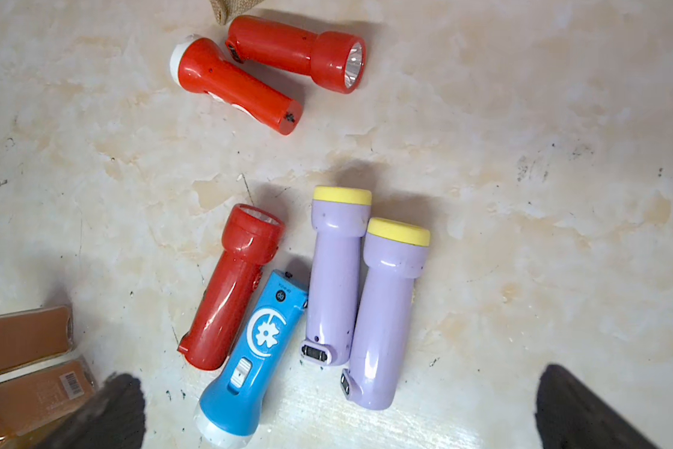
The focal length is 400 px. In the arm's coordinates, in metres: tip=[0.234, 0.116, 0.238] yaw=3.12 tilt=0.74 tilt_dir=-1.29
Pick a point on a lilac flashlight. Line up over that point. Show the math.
Lilac flashlight: at (340, 212)
Spot straight below the gripper: (419, 307)
Offset right in the image ≈ -0.050 m
Offset up in the image ≈ 0.065 m
Image right, in the arm's axes = (cos(yaw), sin(yaw)) = (cos(3.12), sin(3.12)) = (-1.000, 0.022)
Image up, in the arm's axes = (-sin(yaw), cos(yaw)) = (-0.022, -1.000)
Move = offset right × image right + offset up × image up = -0.050 × (-1.000, 0.022) + 0.065 × (-0.022, -1.000) = (0.049, -0.066) m
New position = tip + move = (0.234, 0.116) + (0.049, -0.066) = (0.283, 0.050) m
Distance to move = √(0.049² + (-0.066)²) = 0.082 m
Lined up before the move (within 0.02 m)? 0.082 ≥ 0.02, so no
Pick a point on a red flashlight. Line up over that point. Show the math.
Red flashlight: at (252, 234)
Spot straight below the gripper: (419, 307)
Offset right in the image ≈ -0.120 m
Offset up in the image ≈ 0.050 m
Image right, in the arm's axes = (cos(yaw), sin(yaw)) = (cos(3.12), sin(3.12)) = (-1.000, 0.022)
Image up, in the arm's axes = (-sin(yaw), cos(yaw)) = (-0.022, -1.000)
Move = offset right × image right + offset up × image up = -0.120 × (-1.000, 0.022) + 0.050 × (-0.022, -1.000) = (0.119, -0.053) m
New position = tip + move = (0.234, 0.116) + (0.119, -0.053) = (0.353, 0.063) m
Distance to move = √(0.119² + (-0.053)²) = 0.130 m
Lined up before the move (within 0.02 m)? 0.130 ≥ 0.02, so no
